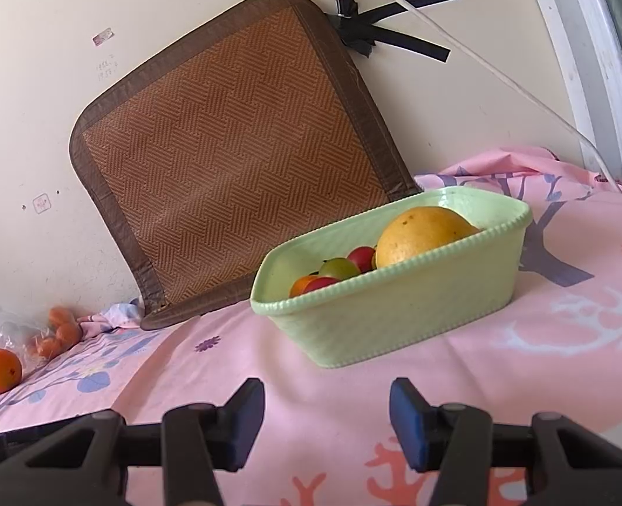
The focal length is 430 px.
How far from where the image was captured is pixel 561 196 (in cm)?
40.3

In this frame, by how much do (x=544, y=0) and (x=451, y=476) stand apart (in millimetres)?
584

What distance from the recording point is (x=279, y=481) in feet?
0.570

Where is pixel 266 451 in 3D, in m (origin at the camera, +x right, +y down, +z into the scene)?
(-0.022, 0.096, 0.196)

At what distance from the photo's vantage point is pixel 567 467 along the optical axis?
0.060 m

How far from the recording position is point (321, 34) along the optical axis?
0.472 metres

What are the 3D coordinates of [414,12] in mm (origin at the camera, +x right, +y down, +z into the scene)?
(96, -231, 364)

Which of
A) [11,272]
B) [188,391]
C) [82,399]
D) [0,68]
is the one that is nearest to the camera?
[188,391]

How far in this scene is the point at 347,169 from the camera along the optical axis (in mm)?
509

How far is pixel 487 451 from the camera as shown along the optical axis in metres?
0.071

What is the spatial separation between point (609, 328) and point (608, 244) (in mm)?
106

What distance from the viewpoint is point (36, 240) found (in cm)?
59.2

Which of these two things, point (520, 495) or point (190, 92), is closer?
point (520, 495)

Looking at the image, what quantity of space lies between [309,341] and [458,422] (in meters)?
0.159

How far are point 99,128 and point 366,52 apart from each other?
359 millimetres

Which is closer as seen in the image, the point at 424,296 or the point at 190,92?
the point at 424,296

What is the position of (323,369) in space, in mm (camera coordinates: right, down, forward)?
(7, 69, 253)

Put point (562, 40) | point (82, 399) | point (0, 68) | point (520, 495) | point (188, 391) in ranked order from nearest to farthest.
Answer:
point (520, 495) → point (188, 391) → point (82, 399) → point (562, 40) → point (0, 68)

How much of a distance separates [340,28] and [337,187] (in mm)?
196

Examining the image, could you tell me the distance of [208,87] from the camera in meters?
0.499

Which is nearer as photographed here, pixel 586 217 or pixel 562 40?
pixel 586 217

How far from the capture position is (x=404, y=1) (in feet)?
1.186

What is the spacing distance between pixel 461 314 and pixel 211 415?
178 millimetres
